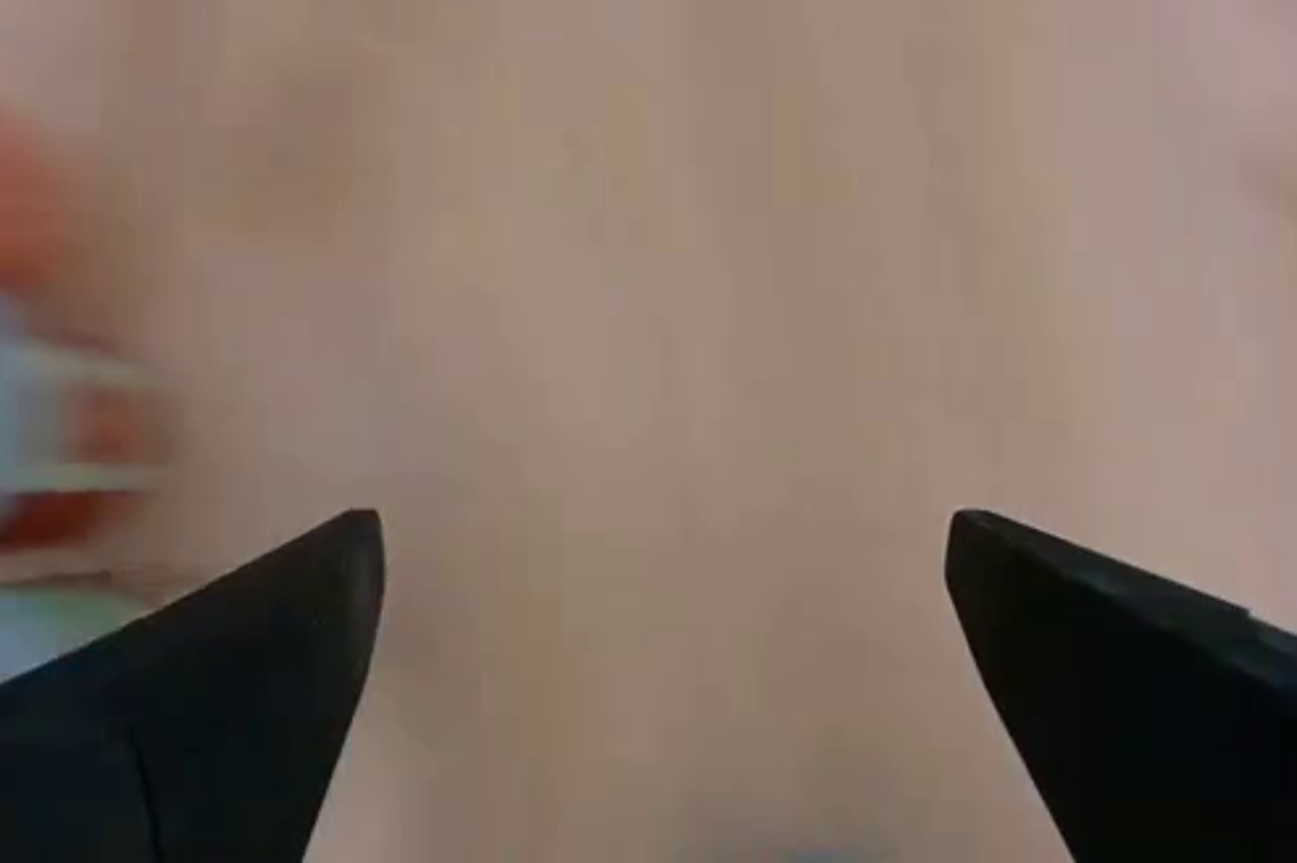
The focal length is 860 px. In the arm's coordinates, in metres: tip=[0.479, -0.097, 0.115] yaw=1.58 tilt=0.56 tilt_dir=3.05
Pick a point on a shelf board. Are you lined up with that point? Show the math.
Shelf board: at (659, 259)
Going straight down, the gripper lands at: (628, 549)
Gap right in the picture ≈ 0.007 m
Gap up in the picture ≈ 0.062 m
Picture right, in the arm's axes = (cos(yaw), sin(yaw)) = (cos(1.58), sin(1.58)) = (-0.009, 1.000)
Picture up, in the arm's axes = (-sin(yaw), cos(yaw)) = (-1.000, -0.009)
Move = gap right · picture right + gap up · picture up = 0.007 · (-0.009, 1.000) + 0.062 · (-1.000, -0.009) = (-0.062, 0.006) m
Target = tip + move = (0.479, -0.097) + (-0.062, 0.006) = (0.417, -0.091) m
Length of the move = √((-0.062)² + 0.006²) = 0.062 m
Lined up (within 0.02 m)? 0.062 ≥ 0.02, so no
